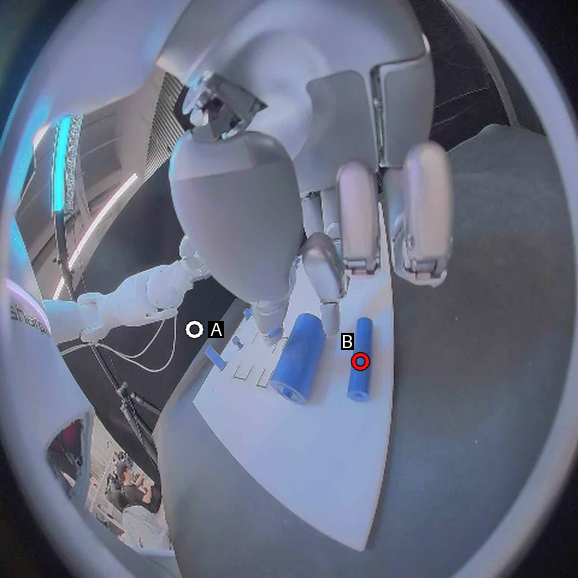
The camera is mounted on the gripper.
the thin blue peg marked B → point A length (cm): 83
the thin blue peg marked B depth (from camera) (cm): 10
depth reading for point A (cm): 71
